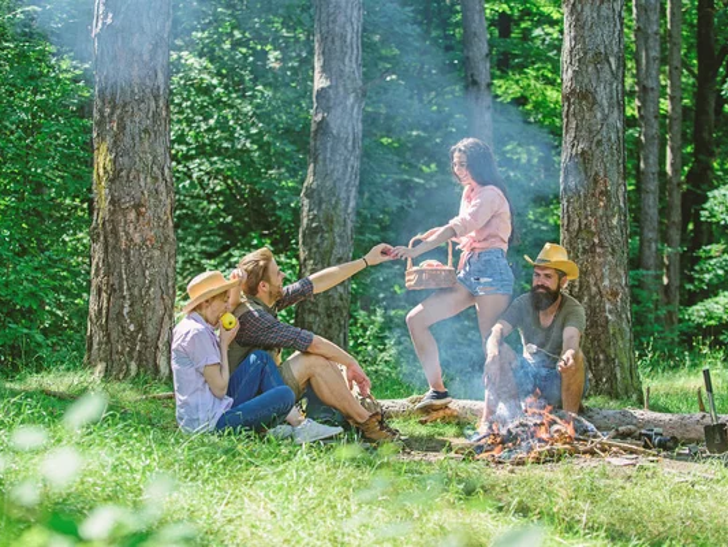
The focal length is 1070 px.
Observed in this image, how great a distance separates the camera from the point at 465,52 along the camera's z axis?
16155 millimetres

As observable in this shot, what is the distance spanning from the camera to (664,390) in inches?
444

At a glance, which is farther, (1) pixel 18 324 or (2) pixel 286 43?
(2) pixel 286 43

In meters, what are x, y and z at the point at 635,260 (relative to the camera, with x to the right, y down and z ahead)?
(5.82, -0.28, 22.90)

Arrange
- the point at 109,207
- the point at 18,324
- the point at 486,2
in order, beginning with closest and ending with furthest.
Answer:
the point at 109,207 < the point at 18,324 < the point at 486,2

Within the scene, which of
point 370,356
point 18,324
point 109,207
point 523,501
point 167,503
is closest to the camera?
point 167,503

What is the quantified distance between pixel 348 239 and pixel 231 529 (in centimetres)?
730

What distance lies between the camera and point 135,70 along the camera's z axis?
30.8 feet

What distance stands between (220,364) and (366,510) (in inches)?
77.9

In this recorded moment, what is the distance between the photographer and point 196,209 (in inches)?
636

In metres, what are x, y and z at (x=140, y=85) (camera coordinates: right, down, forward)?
(-1.96, -1.65, 9.38)

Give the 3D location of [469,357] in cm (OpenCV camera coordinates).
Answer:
(157, 125, 1596)

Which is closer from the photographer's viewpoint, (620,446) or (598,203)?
(620,446)

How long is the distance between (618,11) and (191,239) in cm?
792

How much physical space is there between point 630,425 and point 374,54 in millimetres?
9790

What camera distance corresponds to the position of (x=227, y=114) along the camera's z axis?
607 inches

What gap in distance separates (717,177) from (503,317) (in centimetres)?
1671

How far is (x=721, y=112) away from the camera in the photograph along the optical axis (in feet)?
79.5

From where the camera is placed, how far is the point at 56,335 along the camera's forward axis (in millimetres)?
13190

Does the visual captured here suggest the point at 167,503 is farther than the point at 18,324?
No

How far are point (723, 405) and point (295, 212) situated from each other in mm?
7388

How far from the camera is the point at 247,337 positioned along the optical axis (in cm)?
725

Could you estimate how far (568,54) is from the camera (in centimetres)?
987
